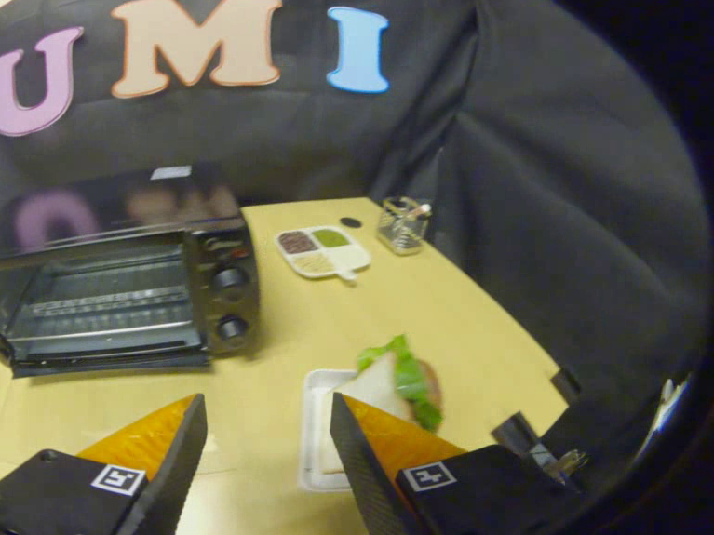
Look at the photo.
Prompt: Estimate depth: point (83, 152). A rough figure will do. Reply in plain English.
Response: 0.41 m.

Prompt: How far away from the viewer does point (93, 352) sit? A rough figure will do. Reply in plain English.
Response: Somewhere near 0.23 m.

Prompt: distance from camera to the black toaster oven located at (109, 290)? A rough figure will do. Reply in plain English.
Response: It's roughly 0.32 m from the lens.

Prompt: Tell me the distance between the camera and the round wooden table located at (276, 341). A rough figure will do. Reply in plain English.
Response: The camera is 0.37 m from the round wooden table located at (276, 341).

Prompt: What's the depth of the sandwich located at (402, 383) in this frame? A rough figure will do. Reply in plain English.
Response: Approximately 0.19 m.

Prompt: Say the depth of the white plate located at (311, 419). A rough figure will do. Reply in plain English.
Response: Depth: 0.27 m.

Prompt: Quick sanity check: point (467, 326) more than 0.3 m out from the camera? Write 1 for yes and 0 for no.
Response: 1

